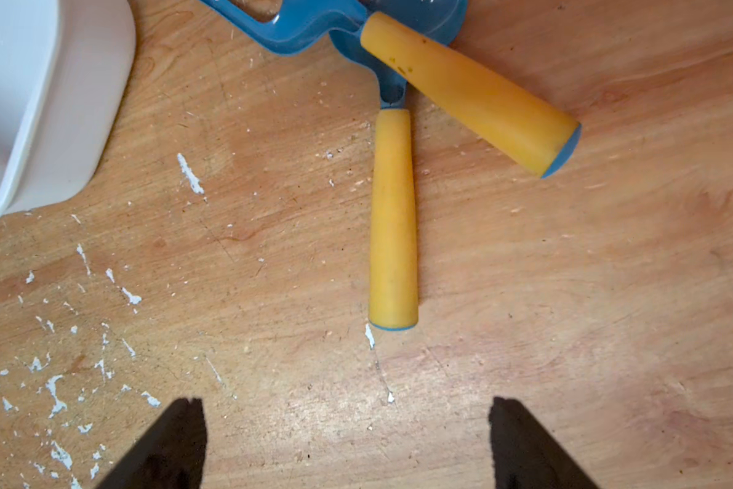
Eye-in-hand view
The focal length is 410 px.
how long the yellow handle near (500, 112) in real life
(A) 10.3cm
(B) 6.4cm
Answer: (A)
